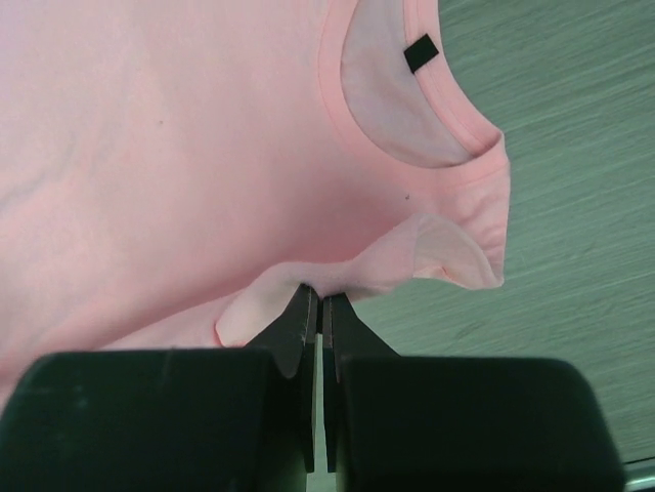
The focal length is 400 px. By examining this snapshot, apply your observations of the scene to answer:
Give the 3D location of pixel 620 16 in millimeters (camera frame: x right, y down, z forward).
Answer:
(190, -149, 259)

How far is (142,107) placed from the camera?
302 millimetres

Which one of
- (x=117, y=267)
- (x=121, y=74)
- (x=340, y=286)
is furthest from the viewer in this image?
(x=117, y=267)

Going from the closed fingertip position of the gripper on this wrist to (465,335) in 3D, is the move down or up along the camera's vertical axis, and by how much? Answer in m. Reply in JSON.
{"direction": "down", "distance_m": 0.053}

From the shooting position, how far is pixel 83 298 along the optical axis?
0.34 m

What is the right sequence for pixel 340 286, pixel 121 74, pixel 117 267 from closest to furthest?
pixel 340 286 → pixel 121 74 → pixel 117 267

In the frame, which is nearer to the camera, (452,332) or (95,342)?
(452,332)

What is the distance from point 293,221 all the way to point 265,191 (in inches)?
1.23

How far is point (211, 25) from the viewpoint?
0.934 ft

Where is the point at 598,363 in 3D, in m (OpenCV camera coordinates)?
(0.210, 0.092, 0.309)

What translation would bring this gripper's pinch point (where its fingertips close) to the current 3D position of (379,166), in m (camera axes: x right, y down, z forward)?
(0.039, -0.076, 0.144)

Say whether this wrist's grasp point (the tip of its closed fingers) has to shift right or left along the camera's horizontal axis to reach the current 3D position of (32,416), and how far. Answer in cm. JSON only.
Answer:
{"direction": "left", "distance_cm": 2.1}

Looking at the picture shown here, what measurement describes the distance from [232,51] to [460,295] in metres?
0.25

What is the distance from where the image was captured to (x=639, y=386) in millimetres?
310

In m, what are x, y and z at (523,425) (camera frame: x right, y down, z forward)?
(0.015, 0.014, 0.031)

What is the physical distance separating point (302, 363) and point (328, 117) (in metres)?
0.24

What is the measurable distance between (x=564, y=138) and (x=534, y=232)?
0.07 metres

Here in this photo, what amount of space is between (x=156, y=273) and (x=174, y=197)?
66mm

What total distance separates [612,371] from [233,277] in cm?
30.7

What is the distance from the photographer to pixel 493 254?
293mm

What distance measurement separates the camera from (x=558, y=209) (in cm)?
28.7

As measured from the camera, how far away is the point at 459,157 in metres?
0.28

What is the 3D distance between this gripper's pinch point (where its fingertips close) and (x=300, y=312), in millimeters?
38

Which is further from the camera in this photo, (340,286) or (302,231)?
(302,231)

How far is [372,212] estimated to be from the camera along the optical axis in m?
0.30

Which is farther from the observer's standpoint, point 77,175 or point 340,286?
point 77,175

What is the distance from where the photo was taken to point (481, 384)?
3.3 centimetres
